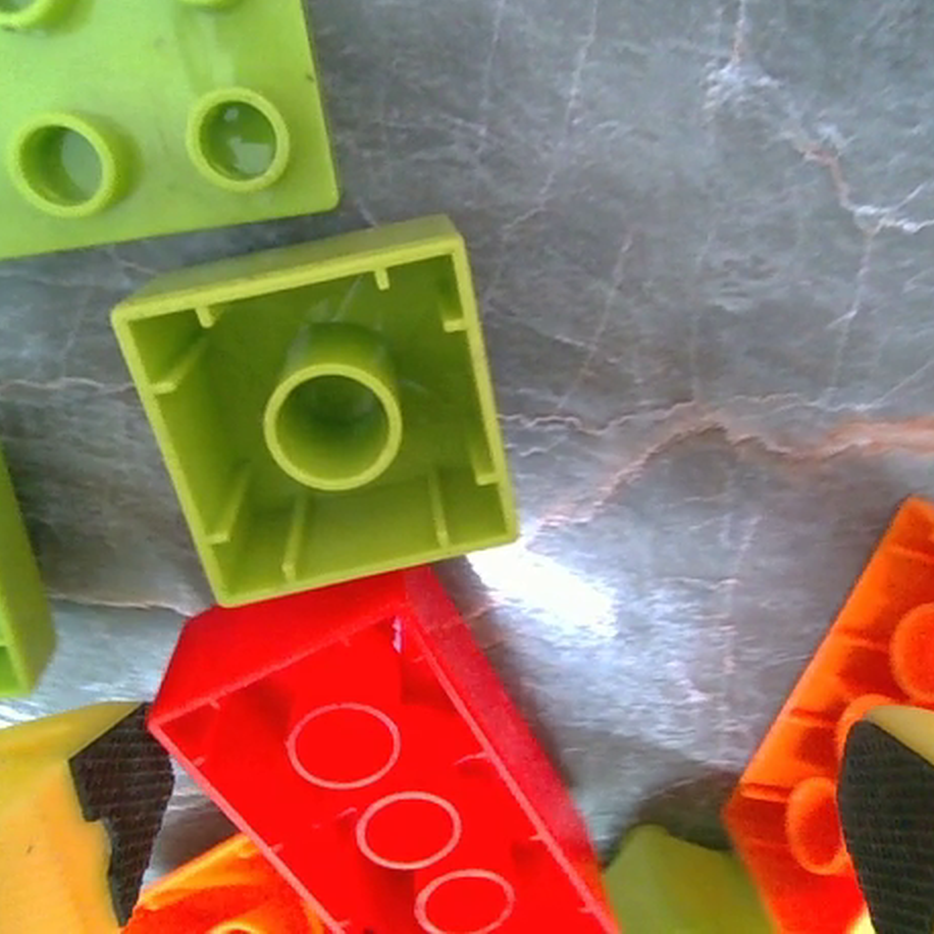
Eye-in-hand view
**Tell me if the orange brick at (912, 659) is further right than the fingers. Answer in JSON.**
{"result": true}

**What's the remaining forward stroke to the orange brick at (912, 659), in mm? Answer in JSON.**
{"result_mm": 16}

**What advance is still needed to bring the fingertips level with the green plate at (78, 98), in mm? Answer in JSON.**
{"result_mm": 11}

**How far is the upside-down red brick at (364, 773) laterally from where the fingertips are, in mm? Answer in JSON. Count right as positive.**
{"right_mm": -16}

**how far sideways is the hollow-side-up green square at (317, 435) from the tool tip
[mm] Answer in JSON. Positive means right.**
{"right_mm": -21}

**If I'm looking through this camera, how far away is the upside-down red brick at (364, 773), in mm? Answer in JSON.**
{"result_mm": 92}

